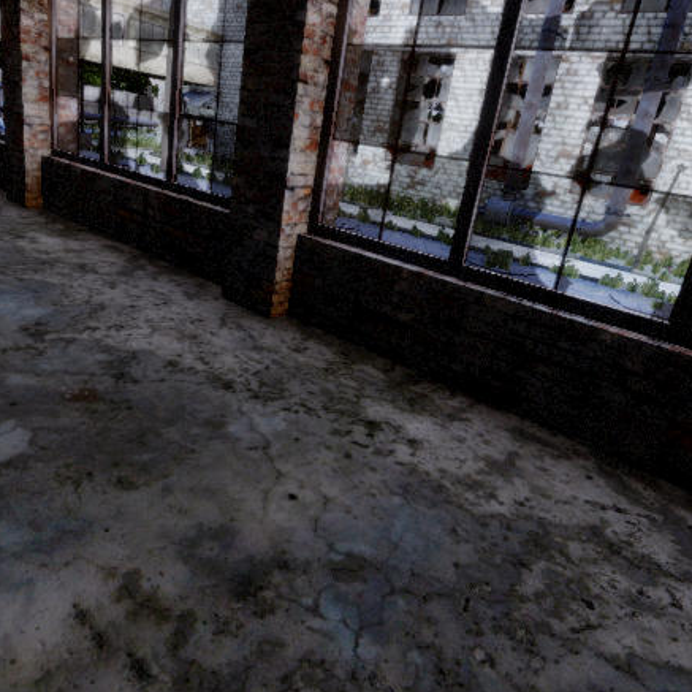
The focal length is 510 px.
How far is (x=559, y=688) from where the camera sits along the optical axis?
1.70 m

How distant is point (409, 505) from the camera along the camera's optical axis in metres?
2.34

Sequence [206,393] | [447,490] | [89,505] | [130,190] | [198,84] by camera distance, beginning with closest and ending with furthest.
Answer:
1. [89,505]
2. [447,490]
3. [206,393]
4. [130,190]
5. [198,84]

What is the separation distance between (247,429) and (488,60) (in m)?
23.1

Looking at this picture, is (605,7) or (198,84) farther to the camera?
(198,84)

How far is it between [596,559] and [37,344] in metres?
3.19

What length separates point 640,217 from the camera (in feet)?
63.0

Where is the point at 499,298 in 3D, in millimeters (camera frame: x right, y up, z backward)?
(939, 308, -3150)

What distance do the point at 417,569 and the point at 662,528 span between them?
1285 mm

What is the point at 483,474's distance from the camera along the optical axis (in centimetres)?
265

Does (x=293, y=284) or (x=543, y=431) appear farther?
(x=293, y=284)

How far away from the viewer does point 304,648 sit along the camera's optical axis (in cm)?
166

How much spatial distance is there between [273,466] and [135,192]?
399 centimetres

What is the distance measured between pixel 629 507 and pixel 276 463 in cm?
172

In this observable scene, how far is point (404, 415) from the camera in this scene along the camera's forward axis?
3.05m

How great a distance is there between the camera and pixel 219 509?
2115 mm

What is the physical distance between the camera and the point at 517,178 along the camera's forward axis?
20.3m

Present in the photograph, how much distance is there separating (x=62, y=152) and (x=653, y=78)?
742 inches

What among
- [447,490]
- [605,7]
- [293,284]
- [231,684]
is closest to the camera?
[231,684]

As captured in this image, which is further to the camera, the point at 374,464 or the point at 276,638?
the point at 374,464

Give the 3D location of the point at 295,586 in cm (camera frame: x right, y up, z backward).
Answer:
(-18, -82, -185)

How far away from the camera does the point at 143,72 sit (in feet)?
87.6

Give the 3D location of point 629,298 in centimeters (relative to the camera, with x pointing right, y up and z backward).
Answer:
(676, 120, -1238)
